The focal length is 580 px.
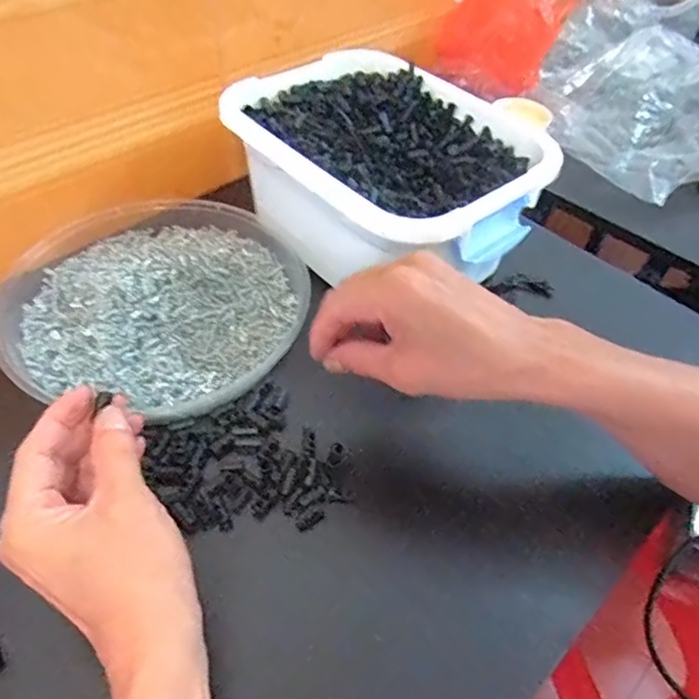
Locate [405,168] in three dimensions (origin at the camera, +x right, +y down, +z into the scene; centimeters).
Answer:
(4.9, -15.9, 50.6)

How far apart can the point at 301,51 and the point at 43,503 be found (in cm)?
50.5

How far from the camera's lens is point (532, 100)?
2.223 ft

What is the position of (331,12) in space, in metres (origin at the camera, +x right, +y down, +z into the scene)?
(-0.019, -0.352, 0.603)

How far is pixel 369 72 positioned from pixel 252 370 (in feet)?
1.013

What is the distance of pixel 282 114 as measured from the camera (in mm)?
497

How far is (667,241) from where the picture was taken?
742 millimetres

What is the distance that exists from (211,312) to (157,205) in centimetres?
13.4

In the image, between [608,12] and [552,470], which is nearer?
[552,470]

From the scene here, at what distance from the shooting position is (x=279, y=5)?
1.806 feet

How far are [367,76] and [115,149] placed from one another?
239mm

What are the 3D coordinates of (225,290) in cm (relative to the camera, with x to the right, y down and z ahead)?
(-10.1, -4.8, 47.1)

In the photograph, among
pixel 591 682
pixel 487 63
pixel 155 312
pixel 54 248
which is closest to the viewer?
pixel 155 312

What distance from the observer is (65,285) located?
0.478 meters

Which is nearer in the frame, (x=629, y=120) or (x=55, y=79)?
(x=55, y=79)

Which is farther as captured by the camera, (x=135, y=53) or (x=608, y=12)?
(x=608, y=12)

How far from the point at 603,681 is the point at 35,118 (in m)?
0.974

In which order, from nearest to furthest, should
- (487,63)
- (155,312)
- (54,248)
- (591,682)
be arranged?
(155,312) → (54,248) → (487,63) → (591,682)

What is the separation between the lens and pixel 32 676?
1.040 ft

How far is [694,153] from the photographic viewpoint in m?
0.641

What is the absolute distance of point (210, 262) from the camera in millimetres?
473

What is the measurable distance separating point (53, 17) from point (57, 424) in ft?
1.056

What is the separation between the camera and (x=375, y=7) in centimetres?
64.6
